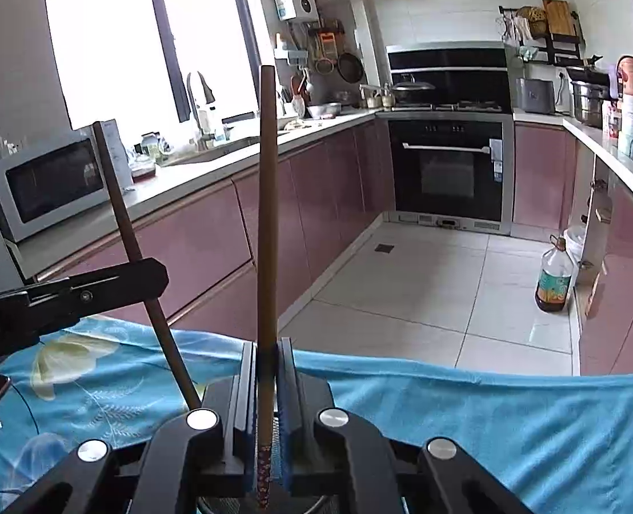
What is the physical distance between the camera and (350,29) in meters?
2.34

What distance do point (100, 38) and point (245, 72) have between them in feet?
3.61

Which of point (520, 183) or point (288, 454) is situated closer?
point (288, 454)

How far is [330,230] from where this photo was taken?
181.2 cm

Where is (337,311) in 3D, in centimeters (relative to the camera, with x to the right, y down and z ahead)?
(10.4, 25.6, 164.7)

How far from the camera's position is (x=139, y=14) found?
51.77 inches

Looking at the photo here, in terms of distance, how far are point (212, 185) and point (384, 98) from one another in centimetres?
179.3

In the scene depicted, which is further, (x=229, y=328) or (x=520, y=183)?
(x=520, y=183)

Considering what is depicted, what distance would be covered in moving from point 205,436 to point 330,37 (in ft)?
9.33

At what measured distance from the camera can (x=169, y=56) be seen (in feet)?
5.05

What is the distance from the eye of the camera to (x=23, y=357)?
408 millimetres

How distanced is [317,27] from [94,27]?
171.7 cm

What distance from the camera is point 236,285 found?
123.2 cm

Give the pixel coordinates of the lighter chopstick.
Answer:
(265, 213)

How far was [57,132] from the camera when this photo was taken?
1.03 meters

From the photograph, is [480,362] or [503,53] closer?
[480,362]

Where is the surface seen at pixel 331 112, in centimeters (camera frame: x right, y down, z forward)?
(11.7, -91.3, 209.6)

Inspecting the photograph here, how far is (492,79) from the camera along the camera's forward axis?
194.0 cm
